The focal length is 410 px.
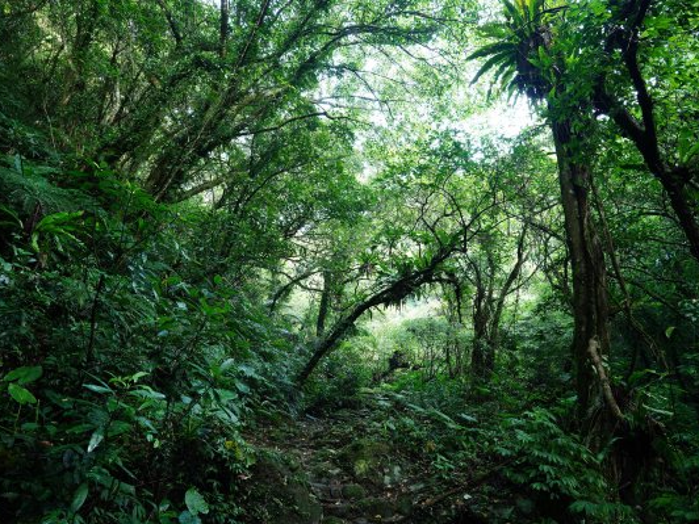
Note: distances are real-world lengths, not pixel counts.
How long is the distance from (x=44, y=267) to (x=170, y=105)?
4294 millimetres

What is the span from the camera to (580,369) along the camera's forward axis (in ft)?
13.7

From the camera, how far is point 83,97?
21.5 ft

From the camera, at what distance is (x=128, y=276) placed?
3.66 metres

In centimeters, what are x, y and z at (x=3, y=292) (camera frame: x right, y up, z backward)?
(-205, -18, -251)

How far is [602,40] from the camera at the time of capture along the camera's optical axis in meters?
2.77

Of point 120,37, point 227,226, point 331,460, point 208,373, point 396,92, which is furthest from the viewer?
point 396,92

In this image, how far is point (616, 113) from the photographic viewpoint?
287cm

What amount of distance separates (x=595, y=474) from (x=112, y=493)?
356cm

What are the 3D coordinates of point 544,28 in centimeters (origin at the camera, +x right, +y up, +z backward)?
(228, 273, -464)

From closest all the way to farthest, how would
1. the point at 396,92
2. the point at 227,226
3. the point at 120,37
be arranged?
the point at 120,37 < the point at 227,226 < the point at 396,92

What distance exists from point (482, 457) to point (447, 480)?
80cm

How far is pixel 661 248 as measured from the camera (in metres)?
6.13

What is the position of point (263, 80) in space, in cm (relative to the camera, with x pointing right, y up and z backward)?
(-167, 356, -805)

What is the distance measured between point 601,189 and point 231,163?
7.24 m

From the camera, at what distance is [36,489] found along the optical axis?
200 centimetres

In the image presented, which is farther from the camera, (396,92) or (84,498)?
(396,92)

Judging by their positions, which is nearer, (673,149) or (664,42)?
(664,42)

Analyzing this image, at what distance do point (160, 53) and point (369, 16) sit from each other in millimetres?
4434

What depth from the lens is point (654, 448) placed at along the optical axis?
331cm

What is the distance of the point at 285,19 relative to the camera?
819 cm

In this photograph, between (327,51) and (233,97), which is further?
(327,51)

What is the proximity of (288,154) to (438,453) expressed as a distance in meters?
7.06
